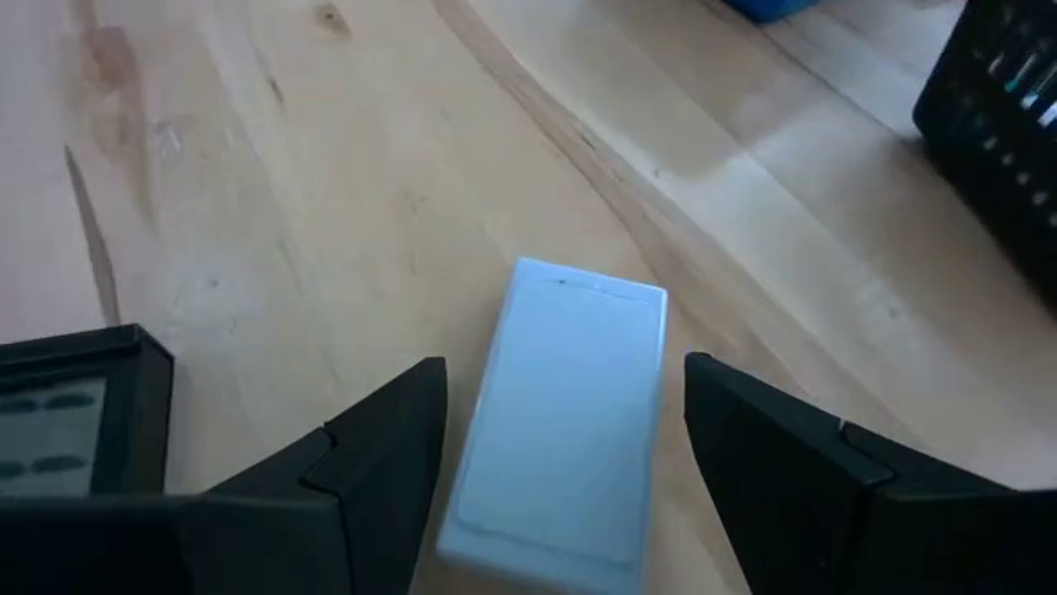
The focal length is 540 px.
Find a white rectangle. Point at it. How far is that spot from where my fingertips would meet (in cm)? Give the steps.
Where the fingertips would meet: pixel (578, 388), depth ≈ 10.9 cm
White rectangle: pixel (549, 506), depth ≈ 9.3 cm
Ahead = object depth − fingertip depth = 9.3 − 10.9 = -1.6 cm
Right of the fingertips ≈ -0.7 cm
Down from the fingertips ≈ 1.8 cm
Total distance = √(ahead² + right² + down²) = √((-1.6)² + (-0.7)² + 1.8²) = 2.5 cm
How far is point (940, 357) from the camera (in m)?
0.134
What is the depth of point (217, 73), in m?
0.164
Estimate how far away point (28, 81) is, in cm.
15.5
